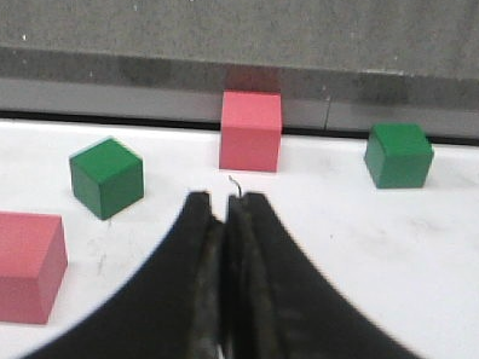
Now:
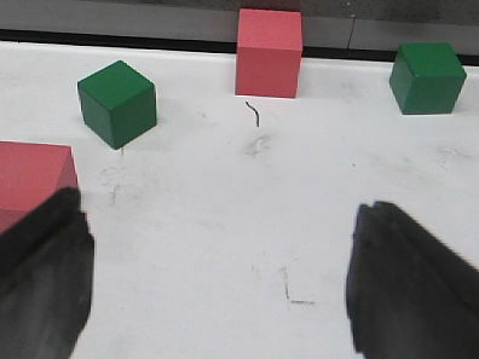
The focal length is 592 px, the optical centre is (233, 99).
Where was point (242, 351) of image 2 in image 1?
out of view
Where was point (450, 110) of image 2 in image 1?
[421, 185]
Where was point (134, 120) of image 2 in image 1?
[122, 193]
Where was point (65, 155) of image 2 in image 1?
[56, 225]
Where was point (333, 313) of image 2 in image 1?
out of view
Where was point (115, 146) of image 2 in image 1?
[103, 218]
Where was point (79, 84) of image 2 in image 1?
[70, 159]
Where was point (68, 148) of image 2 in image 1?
[59, 218]
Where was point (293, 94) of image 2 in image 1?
[273, 170]
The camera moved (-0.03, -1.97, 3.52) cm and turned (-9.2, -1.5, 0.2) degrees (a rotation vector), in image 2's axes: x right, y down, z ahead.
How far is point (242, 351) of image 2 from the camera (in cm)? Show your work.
In image 1: out of view, so can't triangulate
Depth ≈ 39.4 cm
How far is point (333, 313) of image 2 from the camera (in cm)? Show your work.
In image 1: out of view, so can't triangulate
Depth ≈ 41.5 cm
